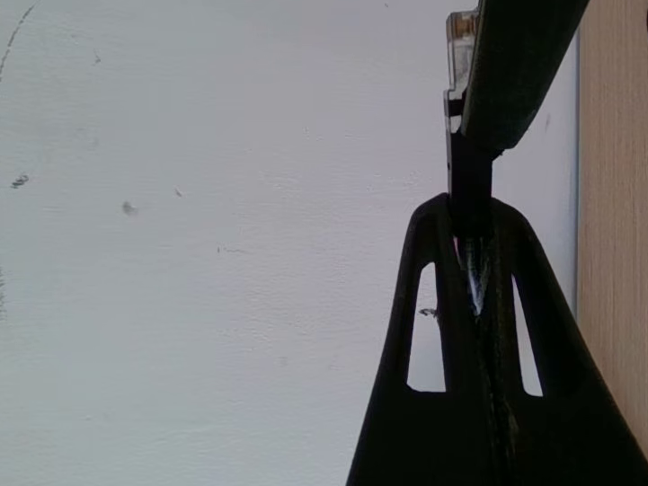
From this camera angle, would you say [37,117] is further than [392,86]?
No

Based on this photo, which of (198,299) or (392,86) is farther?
(392,86)

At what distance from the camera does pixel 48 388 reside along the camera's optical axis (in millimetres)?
307

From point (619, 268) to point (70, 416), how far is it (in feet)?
1.242

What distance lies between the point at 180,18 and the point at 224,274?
14.4cm

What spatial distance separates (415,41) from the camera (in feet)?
1.340

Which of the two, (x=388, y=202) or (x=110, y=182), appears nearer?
(x=110, y=182)

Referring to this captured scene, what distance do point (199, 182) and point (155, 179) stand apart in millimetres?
23

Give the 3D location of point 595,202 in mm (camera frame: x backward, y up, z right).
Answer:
(-455, 33, 223)

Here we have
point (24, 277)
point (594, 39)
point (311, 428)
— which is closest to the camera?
point (24, 277)

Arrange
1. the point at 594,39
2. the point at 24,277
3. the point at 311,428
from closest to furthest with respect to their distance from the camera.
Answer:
the point at 24,277 → the point at 311,428 → the point at 594,39

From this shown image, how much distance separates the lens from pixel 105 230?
12.57 inches

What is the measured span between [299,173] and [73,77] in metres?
0.128

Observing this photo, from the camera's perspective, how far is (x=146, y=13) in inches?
13.02

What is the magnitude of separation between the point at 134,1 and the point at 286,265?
0.165 metres

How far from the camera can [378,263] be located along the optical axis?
390mm

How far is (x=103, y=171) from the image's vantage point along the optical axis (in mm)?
320

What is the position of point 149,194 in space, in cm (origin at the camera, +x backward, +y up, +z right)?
(-32.9, 2.6, -9.0)

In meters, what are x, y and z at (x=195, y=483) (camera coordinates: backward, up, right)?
(-0.336, -0.132, -0.069)

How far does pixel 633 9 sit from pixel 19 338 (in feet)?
1.539

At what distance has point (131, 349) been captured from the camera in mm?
323

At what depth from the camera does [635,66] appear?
0.427 metres

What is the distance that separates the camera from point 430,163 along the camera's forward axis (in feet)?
1.349
